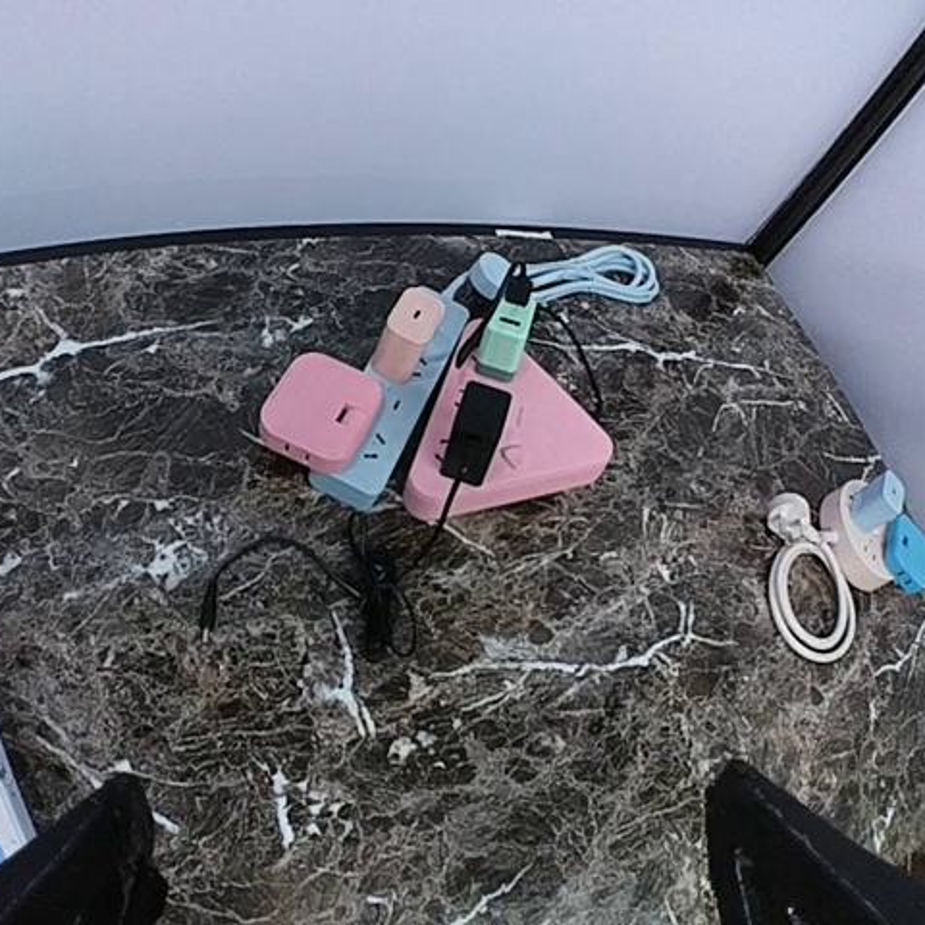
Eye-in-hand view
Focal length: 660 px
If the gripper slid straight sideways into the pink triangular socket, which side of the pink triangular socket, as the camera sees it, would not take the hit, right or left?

right

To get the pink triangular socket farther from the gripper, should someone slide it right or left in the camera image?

right

